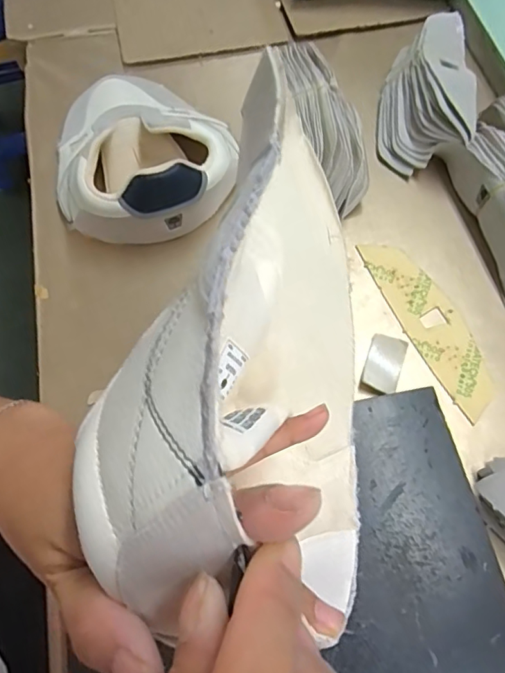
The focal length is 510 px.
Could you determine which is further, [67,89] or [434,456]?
[67,89]

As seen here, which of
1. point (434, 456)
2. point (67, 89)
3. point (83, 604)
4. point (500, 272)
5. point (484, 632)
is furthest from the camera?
point (67, 89)

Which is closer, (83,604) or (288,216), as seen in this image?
(83,604)

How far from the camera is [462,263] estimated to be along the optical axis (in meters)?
0.493

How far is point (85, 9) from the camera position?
2.116 ft

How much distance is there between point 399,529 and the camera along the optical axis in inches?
14.56

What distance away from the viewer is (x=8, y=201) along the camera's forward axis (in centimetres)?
141.0

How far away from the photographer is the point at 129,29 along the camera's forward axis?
0.624m

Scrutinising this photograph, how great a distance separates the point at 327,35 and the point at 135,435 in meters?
0.642

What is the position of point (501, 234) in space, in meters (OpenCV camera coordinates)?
(0.228, -0.093, 0.469)

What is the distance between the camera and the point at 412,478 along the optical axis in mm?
384

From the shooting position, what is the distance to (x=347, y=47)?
621 millimetres

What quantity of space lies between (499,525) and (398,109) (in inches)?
16.53

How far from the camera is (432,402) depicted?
1.345 feet

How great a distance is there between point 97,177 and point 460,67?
0.382 meters

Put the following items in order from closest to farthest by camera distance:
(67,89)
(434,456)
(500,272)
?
1. (434,456)
2. (500,272)
3. (67,89)

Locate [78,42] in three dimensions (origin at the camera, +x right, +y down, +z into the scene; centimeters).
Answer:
(-21.4, -36.1, 63.7)

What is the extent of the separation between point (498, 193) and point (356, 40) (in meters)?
0.297

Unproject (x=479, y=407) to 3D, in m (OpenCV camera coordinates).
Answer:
(0.192, 0.060, 0.431)

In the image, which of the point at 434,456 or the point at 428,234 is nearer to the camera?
the point at 434,456

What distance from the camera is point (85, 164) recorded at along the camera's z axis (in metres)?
0.458

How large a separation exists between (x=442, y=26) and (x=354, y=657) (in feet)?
2.019
